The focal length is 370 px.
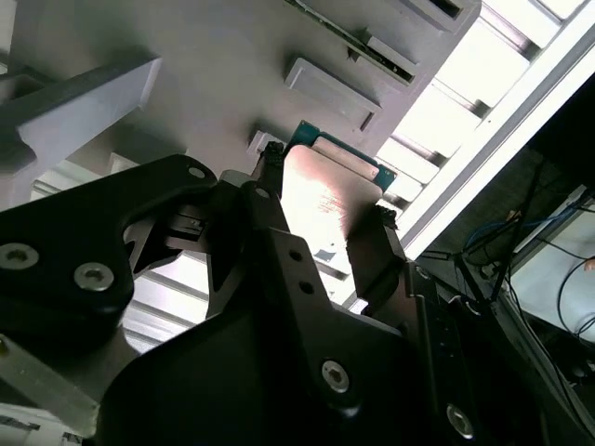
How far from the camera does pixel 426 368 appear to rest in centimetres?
7.5

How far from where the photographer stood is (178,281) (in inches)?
12.25

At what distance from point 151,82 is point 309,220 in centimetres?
13.6

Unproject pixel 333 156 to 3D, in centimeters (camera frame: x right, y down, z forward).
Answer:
(1.4, -2.5, 14.0)

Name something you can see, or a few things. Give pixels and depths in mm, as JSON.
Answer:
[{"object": "grey fixture plate", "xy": [233, 65], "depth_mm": 212}, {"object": "cpu", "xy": [327, 199], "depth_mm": 148}]

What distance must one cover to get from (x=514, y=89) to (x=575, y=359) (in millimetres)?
1845

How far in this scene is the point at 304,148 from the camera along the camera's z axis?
0.446 ft

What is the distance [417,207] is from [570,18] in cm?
13.8

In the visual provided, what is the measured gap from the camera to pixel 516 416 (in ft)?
0.27

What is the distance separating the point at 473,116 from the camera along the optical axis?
0.23 metres

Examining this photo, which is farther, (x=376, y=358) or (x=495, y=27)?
(x=495, y=27)

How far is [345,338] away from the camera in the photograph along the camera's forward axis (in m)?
0.07

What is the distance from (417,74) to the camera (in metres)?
0.19

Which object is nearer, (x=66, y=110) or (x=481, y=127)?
(x=66, y=110)

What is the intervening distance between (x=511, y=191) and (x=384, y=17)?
3.996 feet

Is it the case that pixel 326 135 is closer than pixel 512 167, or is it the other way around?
pixel 326 135

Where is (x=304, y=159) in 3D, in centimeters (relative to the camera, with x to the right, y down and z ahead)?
(0.3, -2.3, 13.8)

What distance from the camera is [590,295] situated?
1.27 m
